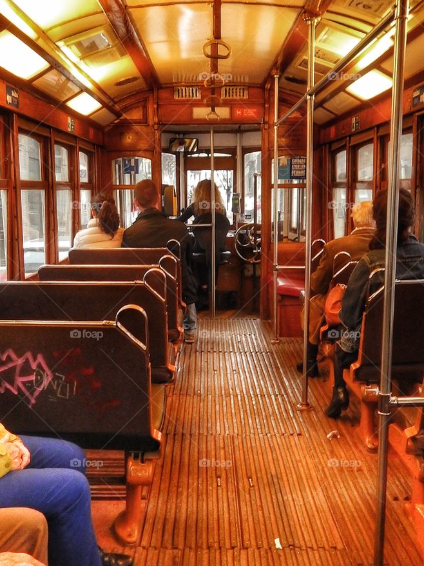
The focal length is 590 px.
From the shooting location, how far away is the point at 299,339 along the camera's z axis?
5655mm

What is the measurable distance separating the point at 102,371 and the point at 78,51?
10.6 ft

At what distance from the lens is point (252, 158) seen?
906cm

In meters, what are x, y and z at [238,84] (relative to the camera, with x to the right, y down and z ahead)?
(0.30, -2.21, 6.59)

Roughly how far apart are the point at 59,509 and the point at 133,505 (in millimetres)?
811

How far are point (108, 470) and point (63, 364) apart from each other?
743 millimetres

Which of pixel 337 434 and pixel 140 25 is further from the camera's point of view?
pixel 140 25

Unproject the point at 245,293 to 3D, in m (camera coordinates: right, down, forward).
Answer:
(0.42, 0.13, 7.30)

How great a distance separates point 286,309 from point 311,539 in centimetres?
339

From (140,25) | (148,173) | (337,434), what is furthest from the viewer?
(148,173)

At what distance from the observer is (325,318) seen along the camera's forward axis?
408cm

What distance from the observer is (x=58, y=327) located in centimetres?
213

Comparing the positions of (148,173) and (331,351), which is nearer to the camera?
(331,351)

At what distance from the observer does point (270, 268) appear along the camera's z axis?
6.64 meters

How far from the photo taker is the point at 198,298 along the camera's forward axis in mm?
6805

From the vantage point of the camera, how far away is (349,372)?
3.48 meters

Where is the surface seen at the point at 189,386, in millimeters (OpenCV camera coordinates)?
(-173, 780, 4391)

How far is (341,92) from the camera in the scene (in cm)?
573

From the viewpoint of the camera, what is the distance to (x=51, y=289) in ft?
9.67

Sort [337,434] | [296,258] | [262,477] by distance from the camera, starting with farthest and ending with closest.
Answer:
1. [296,258]
2. [337,434]
3. [262,477]

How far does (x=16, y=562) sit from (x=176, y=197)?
7652mm

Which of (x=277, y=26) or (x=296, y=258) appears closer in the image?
(x=277, y=26)

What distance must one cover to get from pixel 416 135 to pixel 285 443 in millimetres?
2428
